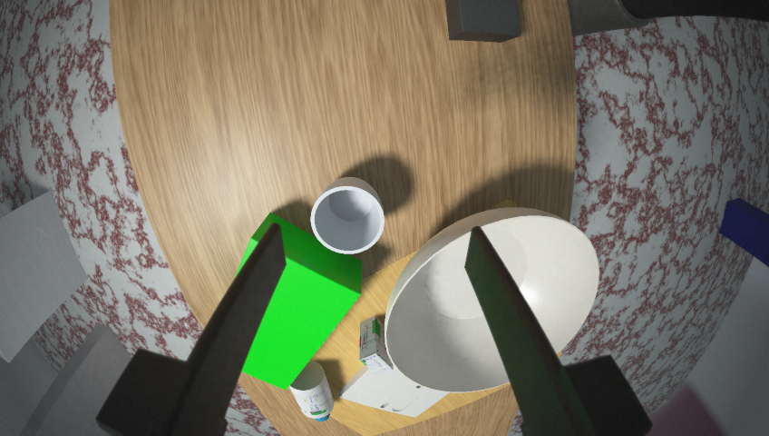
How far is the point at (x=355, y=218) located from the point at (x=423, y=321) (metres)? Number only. 0.16
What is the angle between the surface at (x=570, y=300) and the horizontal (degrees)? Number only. 69
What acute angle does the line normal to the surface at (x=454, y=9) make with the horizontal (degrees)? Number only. 0
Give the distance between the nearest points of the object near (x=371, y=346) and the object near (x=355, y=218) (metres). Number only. 0.13
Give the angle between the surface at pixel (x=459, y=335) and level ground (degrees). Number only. 43
